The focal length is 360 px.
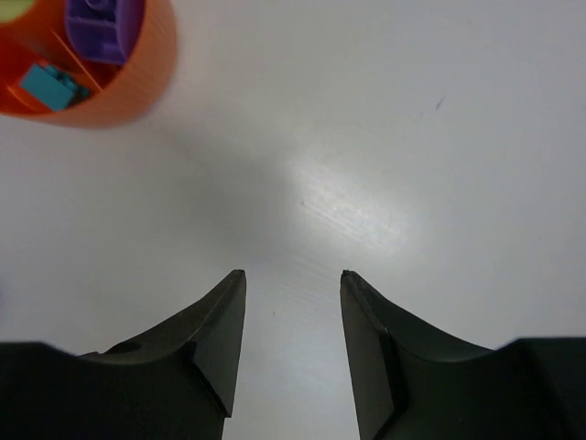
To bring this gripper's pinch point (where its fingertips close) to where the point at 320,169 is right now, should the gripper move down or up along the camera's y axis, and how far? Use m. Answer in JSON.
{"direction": "up", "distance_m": 0.072}

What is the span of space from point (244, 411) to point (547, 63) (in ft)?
1.440

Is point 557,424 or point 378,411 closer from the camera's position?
point 557,424

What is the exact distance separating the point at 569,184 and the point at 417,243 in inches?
6.33

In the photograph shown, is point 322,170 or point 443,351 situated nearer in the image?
point 443,351

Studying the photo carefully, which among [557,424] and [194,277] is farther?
[194,277]

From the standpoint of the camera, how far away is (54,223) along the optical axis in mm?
316

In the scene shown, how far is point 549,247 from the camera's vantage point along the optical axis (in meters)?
0.357

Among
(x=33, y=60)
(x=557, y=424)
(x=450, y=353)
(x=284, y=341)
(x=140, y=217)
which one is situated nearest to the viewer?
(x=557, y=424)

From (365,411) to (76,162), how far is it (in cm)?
31.7

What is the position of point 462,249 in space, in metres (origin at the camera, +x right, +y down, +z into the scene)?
(0.159, 0.025, 0.349)

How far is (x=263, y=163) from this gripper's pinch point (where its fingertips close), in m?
0.191

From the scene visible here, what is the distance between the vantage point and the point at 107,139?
309 millimetres

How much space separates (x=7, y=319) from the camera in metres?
0.325

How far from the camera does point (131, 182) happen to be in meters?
0.316

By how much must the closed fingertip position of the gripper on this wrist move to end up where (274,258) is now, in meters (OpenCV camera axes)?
(-0.021, 0.010, 0.186)

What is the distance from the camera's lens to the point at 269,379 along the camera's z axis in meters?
0.353

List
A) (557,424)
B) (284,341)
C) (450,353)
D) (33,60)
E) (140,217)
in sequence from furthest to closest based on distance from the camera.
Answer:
(284,341) > (140,217) > (33,60) > (450,353) > (557,424)

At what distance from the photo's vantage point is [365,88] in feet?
1.046

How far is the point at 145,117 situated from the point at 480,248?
33.3 centimetres

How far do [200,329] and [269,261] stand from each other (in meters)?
0.251

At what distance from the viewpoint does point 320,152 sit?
1.064ft

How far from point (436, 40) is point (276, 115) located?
157mm

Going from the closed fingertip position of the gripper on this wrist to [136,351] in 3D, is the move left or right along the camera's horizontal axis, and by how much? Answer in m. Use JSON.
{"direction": "left", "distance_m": 0.028}

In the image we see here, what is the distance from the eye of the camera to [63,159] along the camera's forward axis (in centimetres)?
30.8

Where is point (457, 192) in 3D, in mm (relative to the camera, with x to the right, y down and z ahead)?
(149, -31, 340)

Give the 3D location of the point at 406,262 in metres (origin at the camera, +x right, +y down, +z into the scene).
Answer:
(0.102, 0.037, 0.346)
